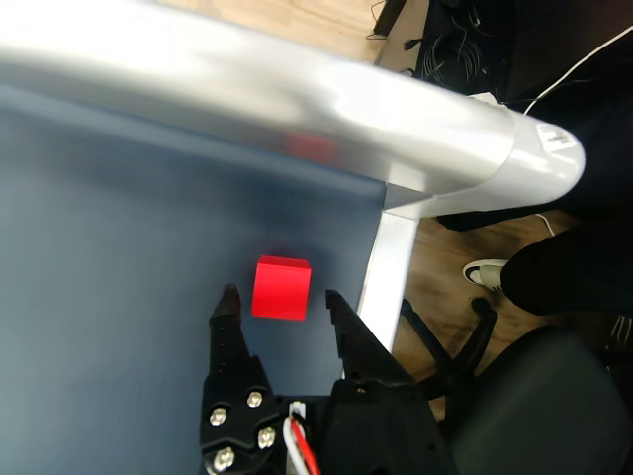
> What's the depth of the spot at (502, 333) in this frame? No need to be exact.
102cm
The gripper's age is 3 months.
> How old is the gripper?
3 months
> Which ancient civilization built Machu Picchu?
The Inca
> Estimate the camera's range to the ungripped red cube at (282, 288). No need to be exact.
15cm
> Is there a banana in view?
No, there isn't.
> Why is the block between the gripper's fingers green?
It isn't green; it's red.
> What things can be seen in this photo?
A red cube, a black gripper, a dark surface with a shiny silver edge, cables, a shoe and a wooden floor.
